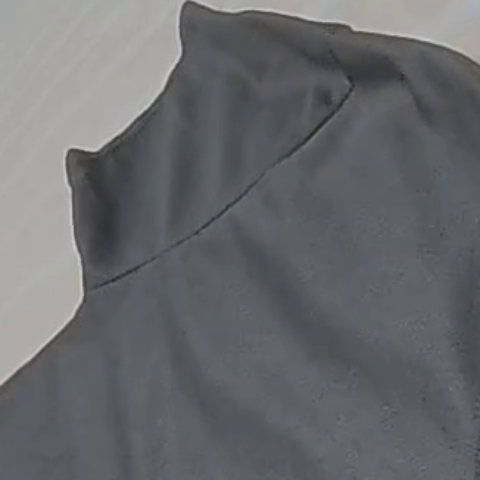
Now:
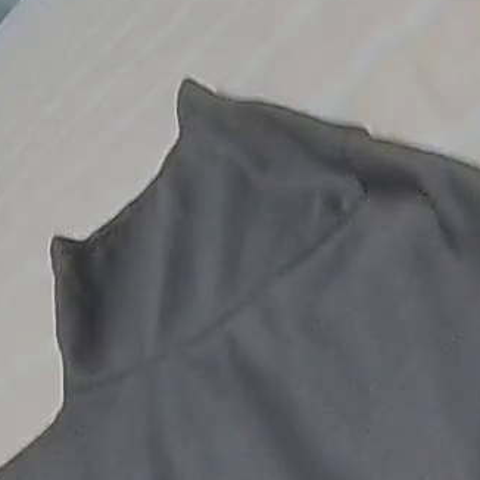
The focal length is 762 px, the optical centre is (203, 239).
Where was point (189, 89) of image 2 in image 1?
[190, 10]
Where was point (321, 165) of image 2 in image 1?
[312, 65]
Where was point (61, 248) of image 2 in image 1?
[76, 160]
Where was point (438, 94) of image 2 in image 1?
out of view
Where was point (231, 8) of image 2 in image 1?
out of view
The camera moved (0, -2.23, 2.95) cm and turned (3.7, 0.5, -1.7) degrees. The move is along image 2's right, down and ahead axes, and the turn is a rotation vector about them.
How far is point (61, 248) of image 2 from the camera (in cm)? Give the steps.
Match in image 1: (76, 160)
Lens distortion: small
With the camera's turn undone = (76, 160) rotated by (-3.7, -0.5, 1.7) degrees = (71, 206)
Parallax in y = 206 − 248 = -42 px
Pixels from centre = 206 − 239 = -33 px
Depth = (focal length × move down − pixels from centre × move ahead) / parallax = (762 × (-2.23) − (-33) × 2.95) / (-42) = (-1699.26 − (-97.35)) / (-42) = -1601.91 / (-42) = 38.1 cm
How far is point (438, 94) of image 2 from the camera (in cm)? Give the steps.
Match in image 1: out of view, so can't triangulate
Estimated depth ≈ 25.6 cm
